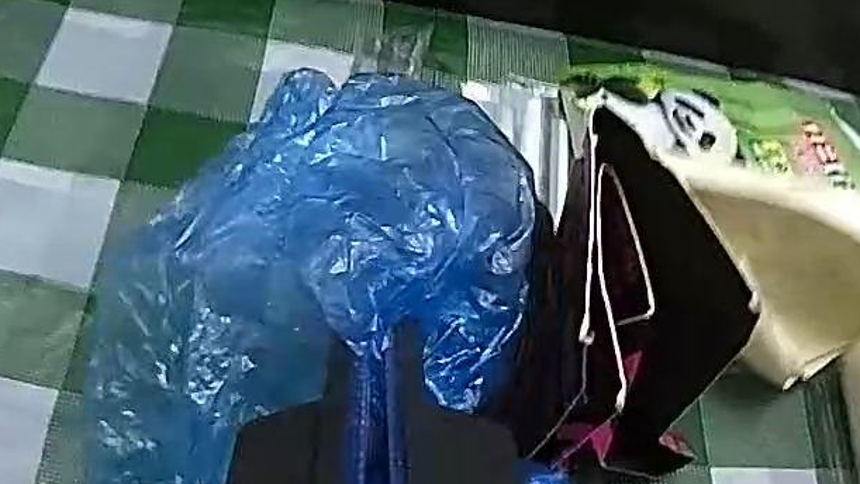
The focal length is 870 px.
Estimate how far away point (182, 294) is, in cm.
12.6
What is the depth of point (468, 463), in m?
0.09
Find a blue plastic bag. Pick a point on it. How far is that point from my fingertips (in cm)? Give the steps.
Where the fingertips would meet: pixel (376, 353), depth ~ 13.1 cm
Blue plastic bag: pixel (373, 204), depth ~ 13.1 cm
Ahead = object depth - fingertip depth = 13.1 - 13.1 = 0.0 cm
Right of the fingertips ~ 0.0 cm
Down from the fingertips ~ -2.3 cm
Distance = sqrt(ahead**2 + right**2 + down**2) = sqrt(0.0**2 + 0.0**2 + (-2.3)**2) = 2.3 cm
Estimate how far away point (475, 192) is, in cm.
13.8
